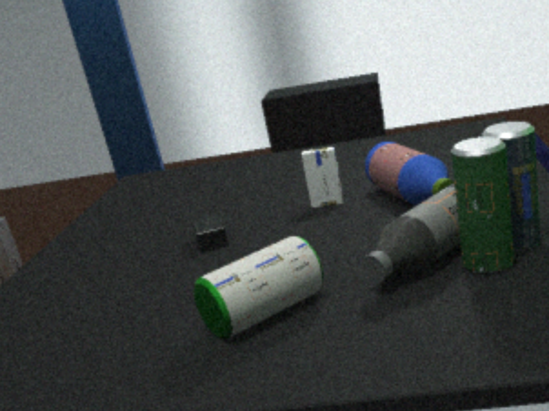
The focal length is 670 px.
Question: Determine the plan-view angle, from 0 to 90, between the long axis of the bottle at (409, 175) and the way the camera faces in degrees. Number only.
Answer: 14

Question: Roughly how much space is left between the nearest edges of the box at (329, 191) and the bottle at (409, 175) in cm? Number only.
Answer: 4.4

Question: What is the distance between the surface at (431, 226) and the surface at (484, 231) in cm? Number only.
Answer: 6.0

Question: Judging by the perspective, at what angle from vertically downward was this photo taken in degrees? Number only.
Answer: 72

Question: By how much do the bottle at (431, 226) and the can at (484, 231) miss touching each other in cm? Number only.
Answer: 1.3

